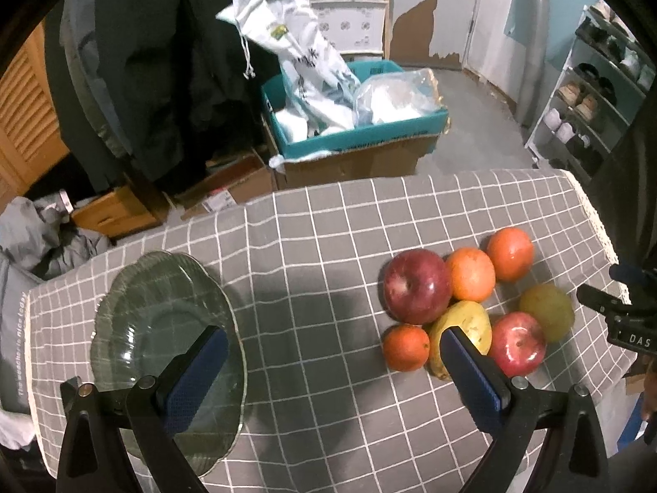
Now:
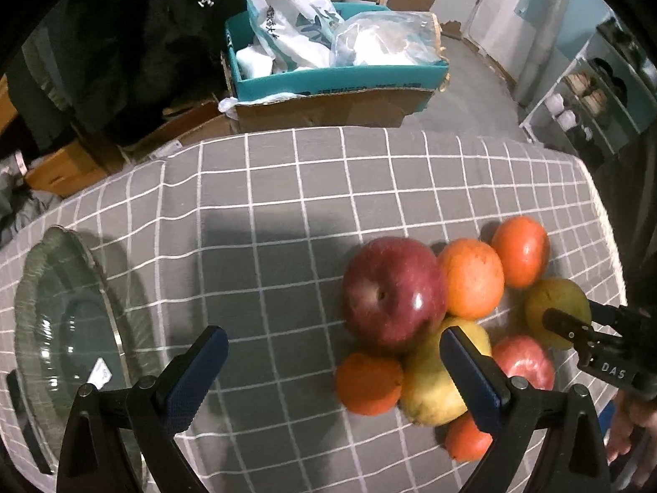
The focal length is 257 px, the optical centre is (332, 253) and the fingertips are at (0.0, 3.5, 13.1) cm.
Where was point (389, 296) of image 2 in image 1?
[414, 286]
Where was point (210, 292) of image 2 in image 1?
[294, 294]
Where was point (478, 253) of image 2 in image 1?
[471, 255]
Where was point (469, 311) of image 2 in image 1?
[469, 295]
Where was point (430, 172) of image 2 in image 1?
[437, 205]
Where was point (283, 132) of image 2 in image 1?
[332, 186]
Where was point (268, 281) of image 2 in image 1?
[333, 286]
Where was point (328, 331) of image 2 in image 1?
[375, 318]
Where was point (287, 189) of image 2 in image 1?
[340, 225]
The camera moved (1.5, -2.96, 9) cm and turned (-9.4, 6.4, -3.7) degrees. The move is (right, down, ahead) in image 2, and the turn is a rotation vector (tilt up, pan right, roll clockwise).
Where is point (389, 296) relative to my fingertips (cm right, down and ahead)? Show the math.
In image 1: (414, 286)
Lens distortion: small
With the camera's turn undone = (414, 286) rotated by (9.4, -6.4, 3.7) degrees = (382, 247)
Shift in y = 247 - 296 = -49 px
Pixels from centre = 247 - 253 = -6 px
Depth = (focal length · move down - pixels from centre · move ahead) / shift = (257 · (-2.96) - (-6) · 9) / (-49) = (-760.72 - (-54)) / (-49) = -706.72 / (-49) = 14.4 cm
Right of the camera = (x - centre x) · depth / focal length = (389 - 332) · 14.4 / 257 = 3.2 cm
Down from the camera = (y - centre y) · depth / focal length = (296 - 253) · 14.4 / 257 = 2.4 cm
From the fingertips = (right, down, depth) - fingertips = (3.2, 2.4, 14.4) - (0.0, 3.5, 13.1) = (3.2, -1.1, 1.3) cm
Would closing now pinch that exact spot? no
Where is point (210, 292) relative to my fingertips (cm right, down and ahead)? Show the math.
In image 1: (294, 294)
Lens distortion: too large to triangulate
Depth ≈ 15.9 cm
Right of the camera ≈ -8.2 cm
Down from the camera ≈ 2.7 cm
From the fingertips = (right, down, depth) - fingertips = (-8.2, 2.7, 15.9) - (0.0, 3.5, 13.1) = (-8.2, -0.8, 2.8) cm
Would closing now pinch that exact spot? no
